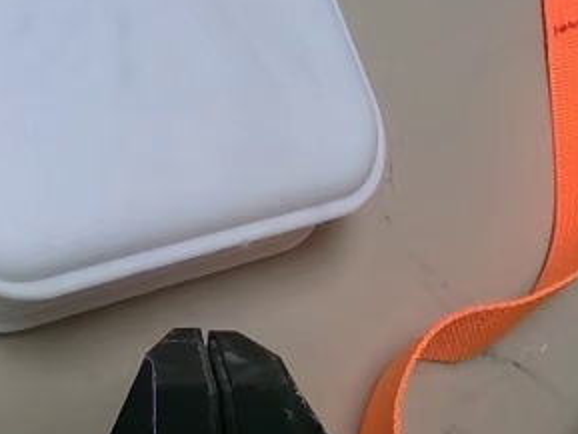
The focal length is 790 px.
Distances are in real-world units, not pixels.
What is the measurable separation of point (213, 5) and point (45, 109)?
38 millimetres

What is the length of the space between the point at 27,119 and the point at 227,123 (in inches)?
1.34

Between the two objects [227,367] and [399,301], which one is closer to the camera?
[227,367]

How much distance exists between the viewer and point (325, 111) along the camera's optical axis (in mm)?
146

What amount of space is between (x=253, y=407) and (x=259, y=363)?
1.0 cm

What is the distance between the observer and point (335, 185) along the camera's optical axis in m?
0.145

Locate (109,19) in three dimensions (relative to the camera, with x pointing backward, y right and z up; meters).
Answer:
(-0.131, -0.030, 0.033)

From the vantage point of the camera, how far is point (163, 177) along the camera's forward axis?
12.7 cm

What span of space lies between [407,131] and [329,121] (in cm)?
4.6

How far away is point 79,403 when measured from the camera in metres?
0.128

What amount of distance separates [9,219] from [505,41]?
145 mm

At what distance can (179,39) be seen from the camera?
0.447ft

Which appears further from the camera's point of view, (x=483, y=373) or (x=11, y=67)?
(x=483, y=373)

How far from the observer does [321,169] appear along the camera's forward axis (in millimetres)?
143

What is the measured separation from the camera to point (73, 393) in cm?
12.8

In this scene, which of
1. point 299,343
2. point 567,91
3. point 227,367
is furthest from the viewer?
point 567,91

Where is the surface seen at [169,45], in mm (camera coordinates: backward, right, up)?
(-135, -20, 29)

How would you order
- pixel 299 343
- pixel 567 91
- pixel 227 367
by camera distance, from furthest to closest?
1. pixel 567 91
2. pixel 299 343
3. pixel 227 367

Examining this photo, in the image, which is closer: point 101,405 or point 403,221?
point 101,405

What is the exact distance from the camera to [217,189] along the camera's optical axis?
131 millimetres

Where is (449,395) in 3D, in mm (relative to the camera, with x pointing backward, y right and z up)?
(-172, 33, -38)

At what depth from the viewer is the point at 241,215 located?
0.442ft
